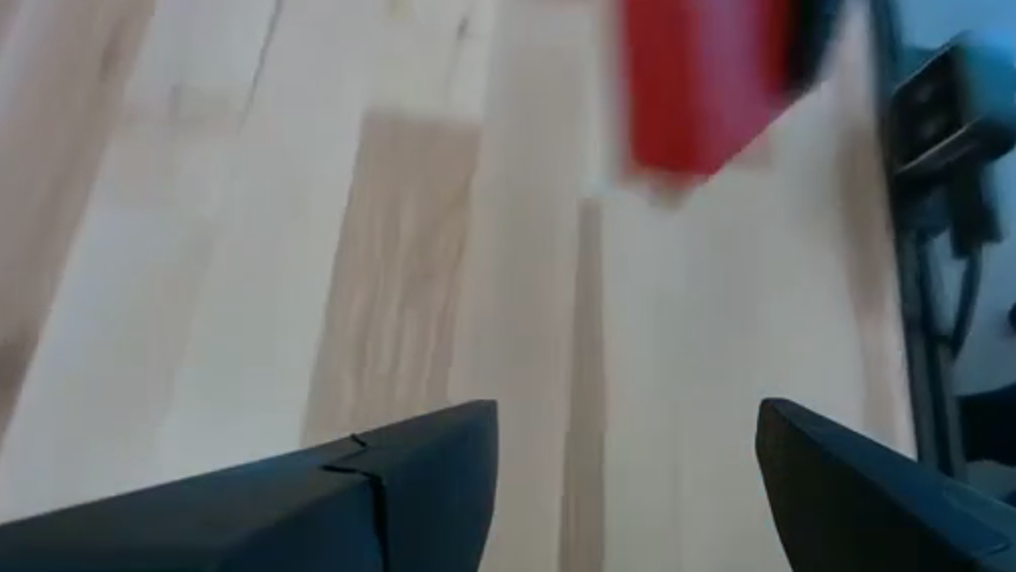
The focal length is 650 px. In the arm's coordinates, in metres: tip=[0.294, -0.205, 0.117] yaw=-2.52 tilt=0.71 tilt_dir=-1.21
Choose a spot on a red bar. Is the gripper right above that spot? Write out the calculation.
Red bar: at (705, 59)
Going straight down, the gripper lands at: (521, 489)
Error right in the image ~ 0.003 m
Error up in the image ~ 0.050 m
Image right, in the arm's axes = (cos(yaw), sin(yaw)) = (cos(-2.52), sin(-2.52)) = (-0.813, -0.582)
Image up, in the arm's axes = (-sin(yaw), cos(yaw)) = (0.582, -0.813)
Move = error right * image right + error up * image up = 0.003 * (-0.813, -0.582) + 0.050 * (0.582, -0.813) = (0.027, -0.042) m
New position = tip + move = (0.294, -0.205) + (0.027, -0.042) = (0.321, -0.247) m
Length of the move = sqrt(0.027**2 + (-0.042)**2) = 0.050 m
Lined up (within 0.02 m)? 0.050 >= 0.02, so no
